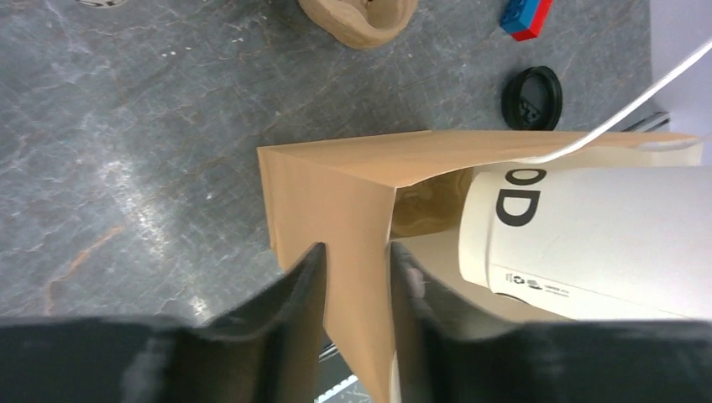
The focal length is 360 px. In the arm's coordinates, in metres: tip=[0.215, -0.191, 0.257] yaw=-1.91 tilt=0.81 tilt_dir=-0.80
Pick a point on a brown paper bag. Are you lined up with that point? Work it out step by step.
Brown paper bag: pixel (332, 180)
Where the gripper would land if it went straight down: (354, 246)
Gap right in the picture ≈ 0.002 m
Gap up in the picture ≈ 0.024 m
Picture right, in the arm's axes = (cos(yaw), sin(yaw)) = (cos(-1.91), sin(-1.91)) = (-0.333, -0.943)
Picture up, in the arm's axes = (-sin(yaw), cos(yaw)) = (0.943, -0.333)
Move = gap right × picture right + gap up × picture up = 0.002 × (-0.333, -0.943) + 0.024 × (0.943, -0.333) = (0.022, -0.010) m
Goal = tip + move = (0.215, -0.191) + (0.022, -0.010) = (0.237, -0.201) m
Distance to move = √(0.022² + (-0.010)²) = 0.024 m
Lined up (within 0.02 m)? 0.024 ≥ 0.02, so no
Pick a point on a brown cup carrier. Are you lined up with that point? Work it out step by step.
Brown cup carrier: pixel (364, 23)
Where the gripper would land if it went straight down: (354, 246)
Gap right in the picture ≈ 0.082 m
Gap up in the picture ≈ 0.139 m
Picture right, in the arm's axes = (cos(yaw), sin(yaw)) = (cos(-1.91), sin(-1.91)) = (-0.333, -0.943)
Picture up, in the arm's axes = (-sin(yaw), cos(yaw)) = (0.943, -0.333)
Move = gap right × picture right + gap up × picture up = 0.082 × (-0.333, -0.943) + 0.139 × (0.943, -0.333) = (0.104, -0.124) m
Goal = tip + move = (0.215, -0.191) + (0.104, -0.124) = (0.319, -0.315) m
Distance to move = √(0.104² + (-0.124)²) = 0.162 m
Lined up (within 0.02 m)? 0.162 ≥ 0.02, so no
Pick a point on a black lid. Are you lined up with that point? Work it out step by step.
Black lid: pixel (532, 96)
Where the gripper would land if it went straight down: (354, 246)
Gap right in the picture ≈ 0.365 m
Gap up in the picture ≈ 0.097 m
Picture right, in the arm's axes = (cos(yaw), sin(yaw)) = (cos(-1.91), sin(-1.91)) = (-0.333, -0.943)
Picture up, in the arm's axes = (-sin(yaw), cos(yaw)) = (0.943, -0.333)
Move = gap right × picture right + gap up × picture up = 0.365 × (-0.333, -0.943) + 0.097 × (0.943, -0.333) = (-0.030, -0.376) m
Goal = tip + move = (0.215, -0.191) + (-0.030, -0.376) = (0.185, -0.567) m
Distance to move = √((-0.030)² + (-0.376)²) = 0.377 m
Lined up (within 0.02 m)? 0.377 ≥ 0.02, so no
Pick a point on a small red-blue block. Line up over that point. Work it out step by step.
Small red-blue block: pixel (515, 23)
Where the gripper would land if it went straight down: (354, 246)
Gap right in the picture ≈ 0.316 m
Gap up in the picture ≈ 0.181 m
Picture right, in the arm's axes = (cos(yaw), sin(yaw)) = (cos(-1.91), sin(-1.91)) = (-0.333, -0.943)
Picture up, in the arm's axes = (-sin(yaw), cos(yaw)) = (0.943, -0.333)
Move = gap right × picture right + gap up × picture up = 0.316 × (-0.333, -0.943) + 0.181 × (0.943, -0.333) = (0.065, -0.358) m
Goal = tip + move = (0.215, -0.191) + (0.065, -0.358) = (0.280, -0.549) m
Distance to move = √(0.065² + (-0.358)²) = 0.364 m
Lined up before moving (within 0.02 m)? 0.364 ≥ 0.02, so no
